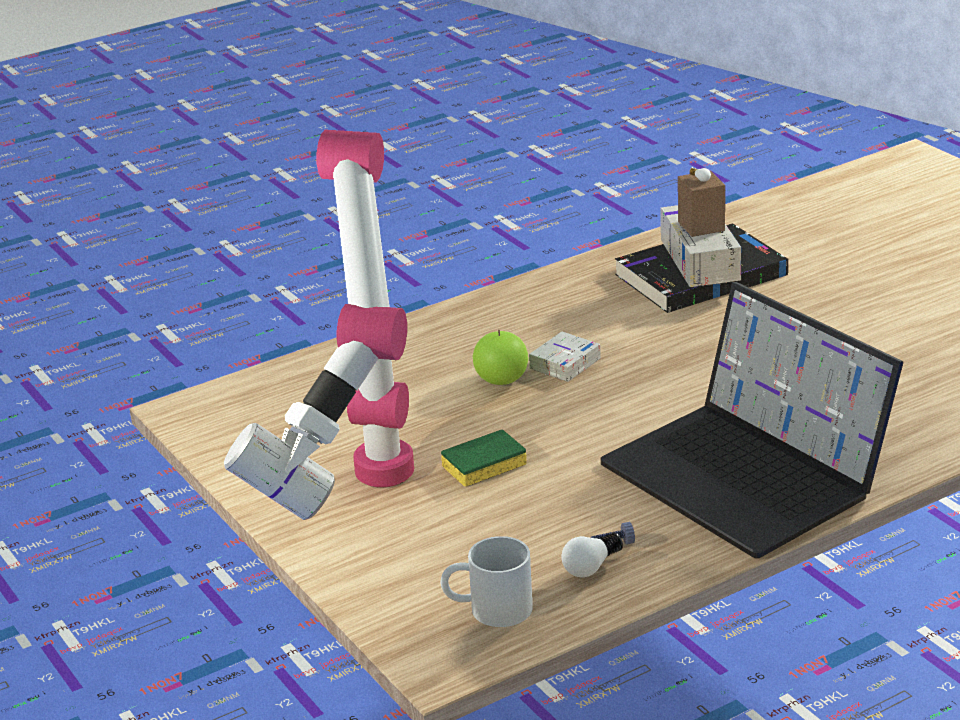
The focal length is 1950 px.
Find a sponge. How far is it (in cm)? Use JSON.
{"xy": [483, 457], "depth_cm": 272.8}
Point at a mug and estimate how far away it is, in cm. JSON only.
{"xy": [496, 581], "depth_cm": 240.1}
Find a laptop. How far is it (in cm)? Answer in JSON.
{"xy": [771, 429], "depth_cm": 274.8}
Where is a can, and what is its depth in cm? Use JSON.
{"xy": [270, 475], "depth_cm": 231.8}
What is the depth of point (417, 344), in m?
3.071
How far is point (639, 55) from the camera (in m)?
6.560
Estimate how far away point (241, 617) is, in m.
3.981
